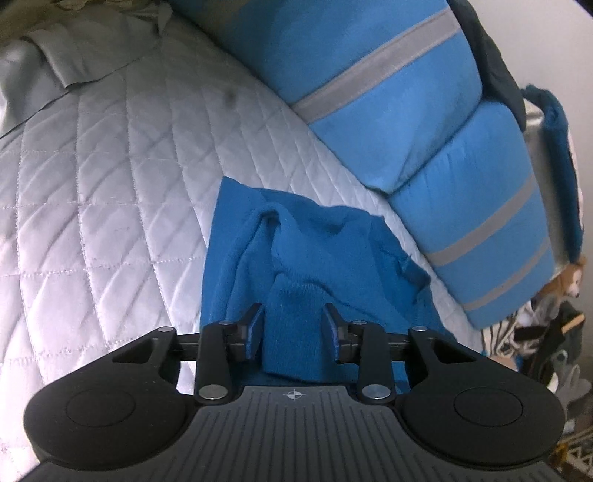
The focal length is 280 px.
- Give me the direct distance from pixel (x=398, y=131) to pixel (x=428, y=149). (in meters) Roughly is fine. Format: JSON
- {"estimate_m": 0.07}
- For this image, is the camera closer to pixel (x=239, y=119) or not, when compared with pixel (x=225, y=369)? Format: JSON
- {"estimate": false}
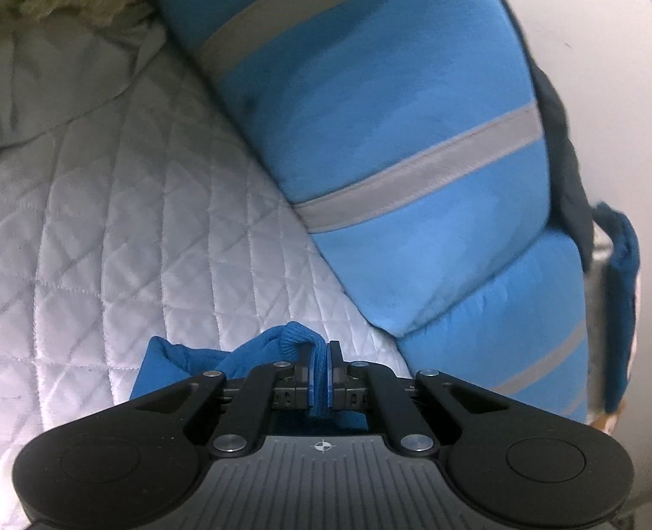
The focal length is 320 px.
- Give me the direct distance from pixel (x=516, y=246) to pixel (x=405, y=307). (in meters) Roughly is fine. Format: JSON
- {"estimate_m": 0.17}
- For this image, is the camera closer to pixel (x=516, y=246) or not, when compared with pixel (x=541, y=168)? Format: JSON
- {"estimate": false}
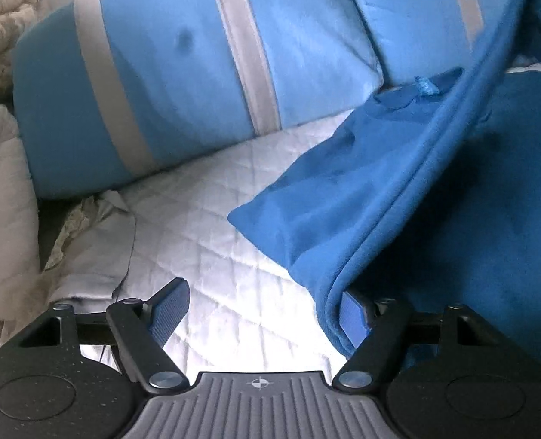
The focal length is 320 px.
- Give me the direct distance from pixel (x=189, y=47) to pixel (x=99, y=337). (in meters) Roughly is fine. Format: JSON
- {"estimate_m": 0.40}
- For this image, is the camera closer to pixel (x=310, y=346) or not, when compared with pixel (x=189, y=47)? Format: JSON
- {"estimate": true}
